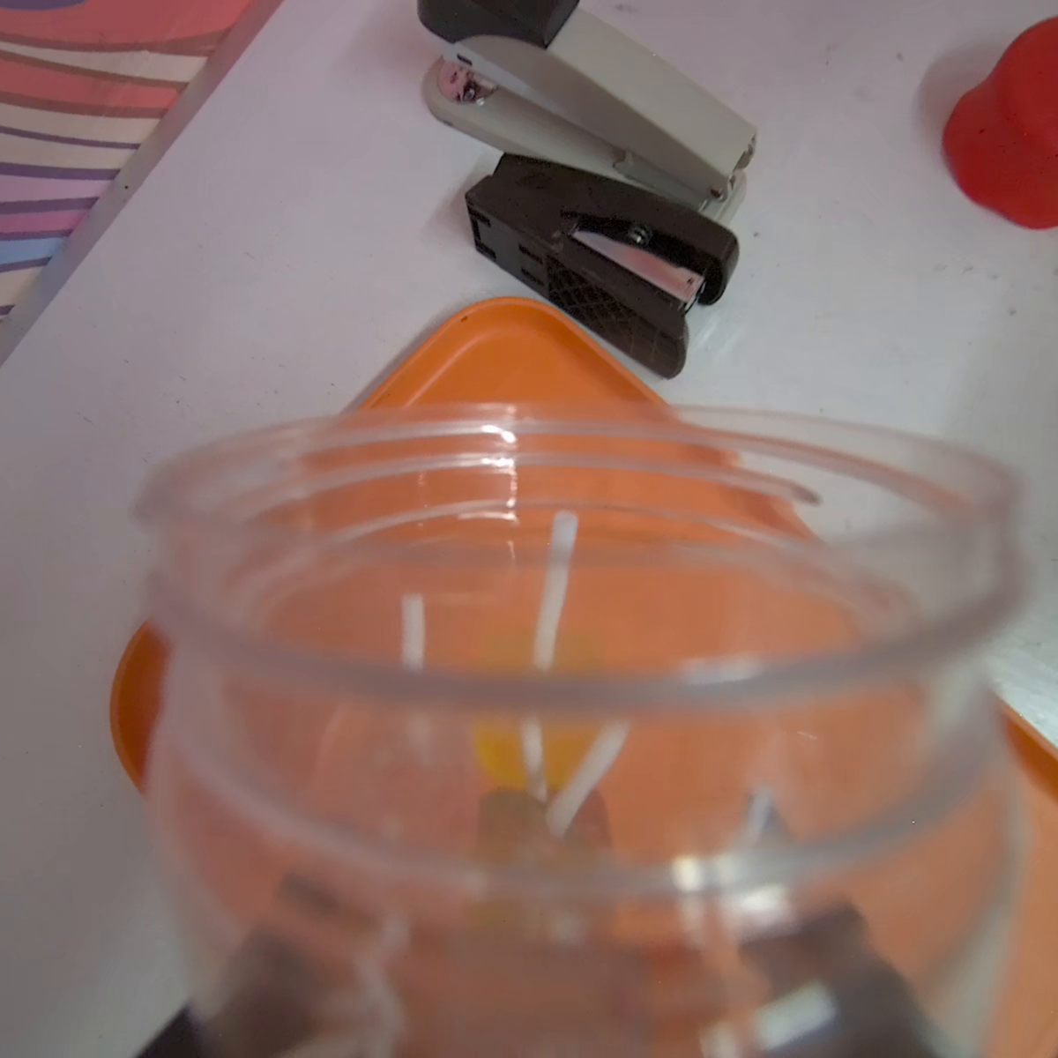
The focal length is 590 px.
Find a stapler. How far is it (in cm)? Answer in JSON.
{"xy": [542, 82], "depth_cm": 23.7}
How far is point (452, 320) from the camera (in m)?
0.244
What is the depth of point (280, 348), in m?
0.261
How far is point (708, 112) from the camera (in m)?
0.225
